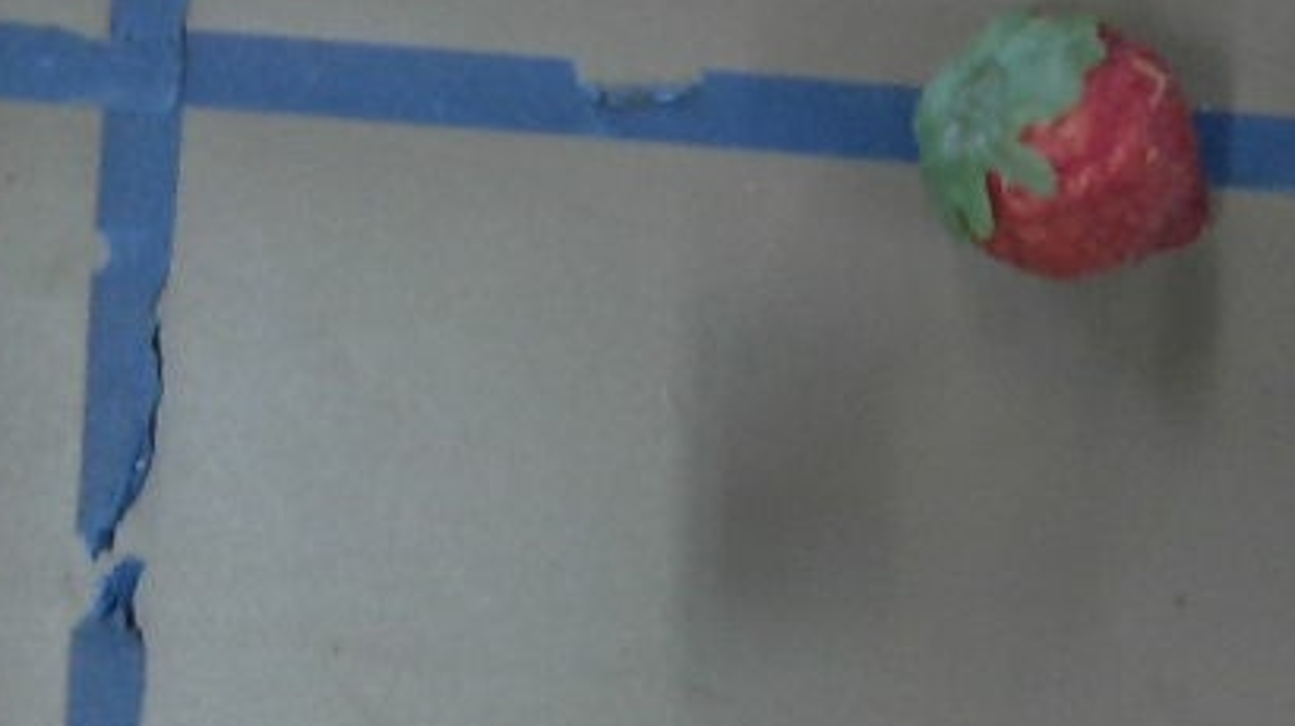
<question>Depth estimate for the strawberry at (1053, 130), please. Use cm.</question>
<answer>Roughly 16.0 centimetres from the viewpoint.</answer>
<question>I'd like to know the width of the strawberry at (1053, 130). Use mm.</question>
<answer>Maybe 31 millimetres.</answer>
